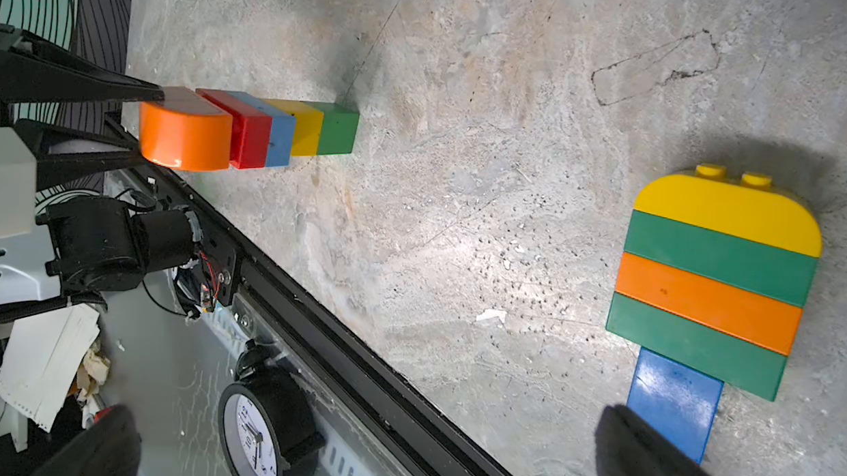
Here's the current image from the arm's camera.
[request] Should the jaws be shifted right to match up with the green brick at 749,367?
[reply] yes
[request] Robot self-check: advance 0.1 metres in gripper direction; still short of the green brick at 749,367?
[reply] no
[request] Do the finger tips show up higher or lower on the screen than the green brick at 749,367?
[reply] lower
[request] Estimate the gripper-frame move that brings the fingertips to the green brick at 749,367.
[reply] 0.158 metres right; 0.062 metres down; 0.074 metres forward
